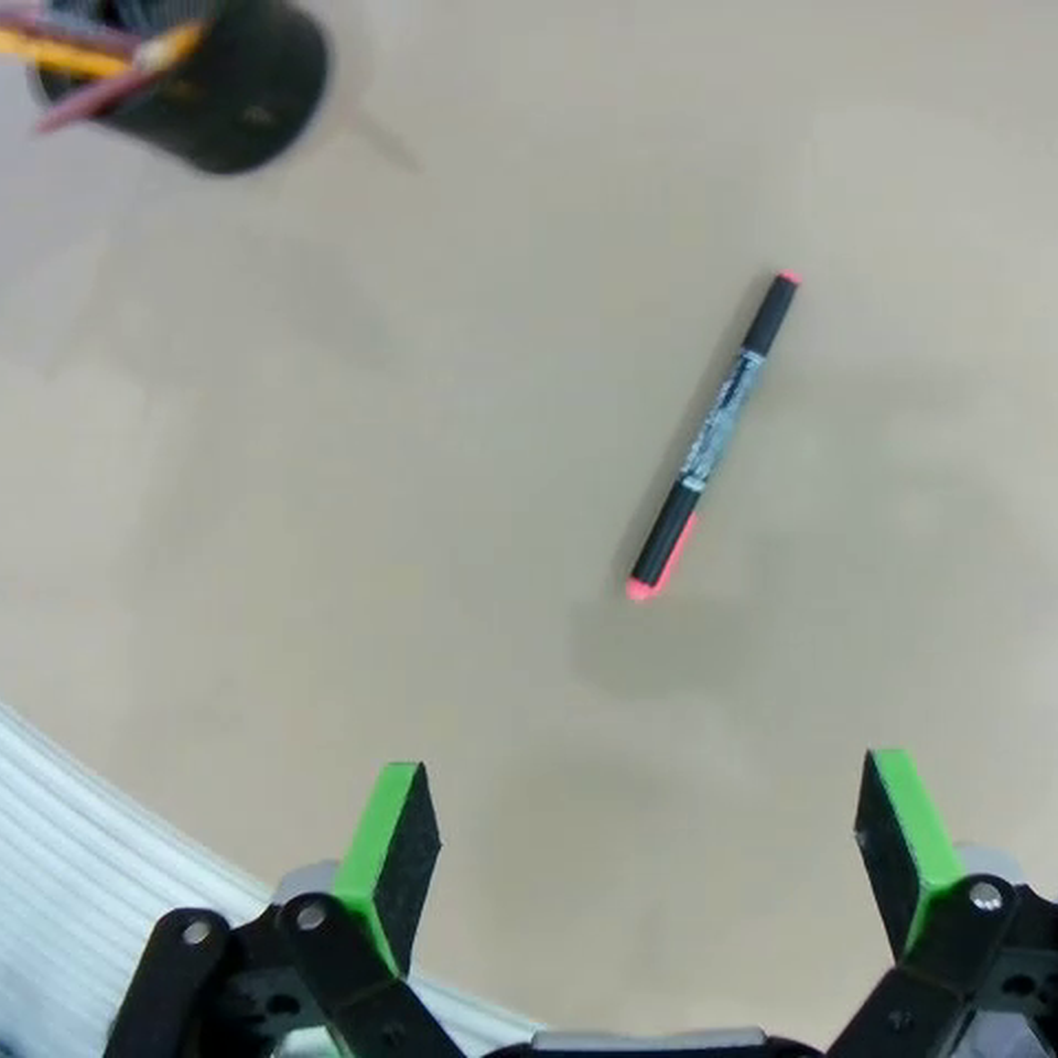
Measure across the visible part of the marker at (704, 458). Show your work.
True size: about 13.7 cm
Endpoints: (637, 601), (792, 274)
Apparent size = sqrt((792 - 637)^2 + (601 - 274)^2) = 362 px
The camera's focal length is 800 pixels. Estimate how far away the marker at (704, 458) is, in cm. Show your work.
Distance from the camera = focal length * true size / apparent size = 800 * 13.7 / 362 = 30.3 cm
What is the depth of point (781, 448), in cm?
30.3
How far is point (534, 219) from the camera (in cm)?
28.6
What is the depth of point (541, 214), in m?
0.285
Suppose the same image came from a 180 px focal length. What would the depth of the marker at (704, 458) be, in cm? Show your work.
Distance from the camera = focal length * true size / apparent size = 180 * 13.7 / 362 = 6.8 cm
